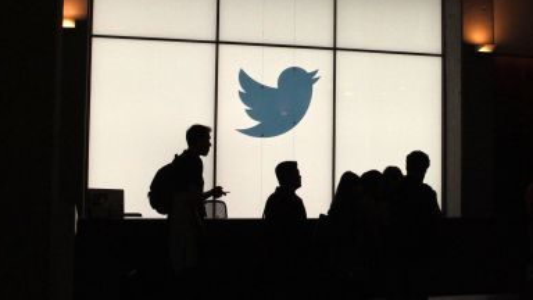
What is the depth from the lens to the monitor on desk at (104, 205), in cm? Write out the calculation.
Opposite edges: (84, 203), (124, 203)
True size across the line of sight ~ 36.0 cm
Apparent size = 124 - 84 = 40 px
Focal length ~ 780 px
Distance from the camera = focal length * true size / apparent size = 780 * 36.0 / 40 = 702.0 cm
